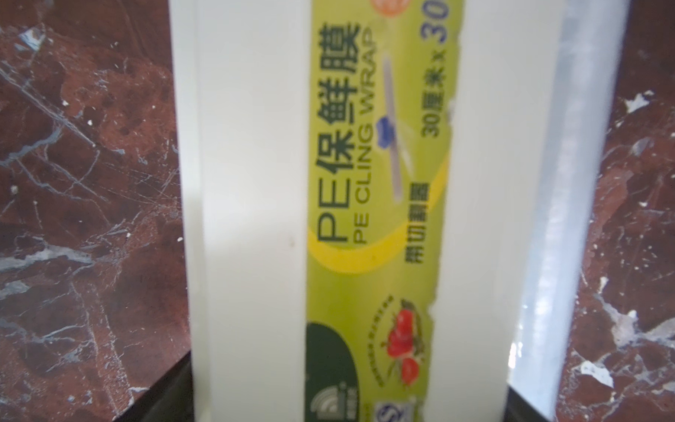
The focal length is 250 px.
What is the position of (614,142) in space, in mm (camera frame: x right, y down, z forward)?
(157, -36, 149)

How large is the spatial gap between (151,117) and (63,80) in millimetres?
50

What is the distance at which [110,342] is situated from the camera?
0.156 metres

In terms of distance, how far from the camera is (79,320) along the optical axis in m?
0.153

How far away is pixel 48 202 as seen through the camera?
0.140 meters

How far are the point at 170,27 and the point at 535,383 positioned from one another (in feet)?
0.980

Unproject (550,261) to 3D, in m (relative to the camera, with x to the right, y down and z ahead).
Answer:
(0.130, 0.029, 0.159)

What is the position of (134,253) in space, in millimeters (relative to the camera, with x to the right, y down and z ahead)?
(-123, 24, 147)

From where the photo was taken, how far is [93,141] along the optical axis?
0.446ft

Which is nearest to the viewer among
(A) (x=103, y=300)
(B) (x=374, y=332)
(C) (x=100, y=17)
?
(B) (x=374, y=332)

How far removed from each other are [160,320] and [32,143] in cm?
11.9

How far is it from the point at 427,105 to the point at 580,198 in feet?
0.523

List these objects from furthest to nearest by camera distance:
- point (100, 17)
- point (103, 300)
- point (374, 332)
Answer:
point (103, 300) → point (100, 17) → point (374, 332)

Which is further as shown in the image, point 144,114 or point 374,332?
point 144,114

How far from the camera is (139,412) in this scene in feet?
0.214

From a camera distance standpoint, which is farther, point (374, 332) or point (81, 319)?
point (81, 319)

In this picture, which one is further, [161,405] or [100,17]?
[100,17]

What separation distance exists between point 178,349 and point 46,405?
0.102 metres

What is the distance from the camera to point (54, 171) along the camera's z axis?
0.138m

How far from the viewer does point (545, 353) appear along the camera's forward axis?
0.169 metres

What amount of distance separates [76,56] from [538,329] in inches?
12.22

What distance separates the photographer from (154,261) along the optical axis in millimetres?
149

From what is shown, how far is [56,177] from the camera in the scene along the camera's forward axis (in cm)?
13.8
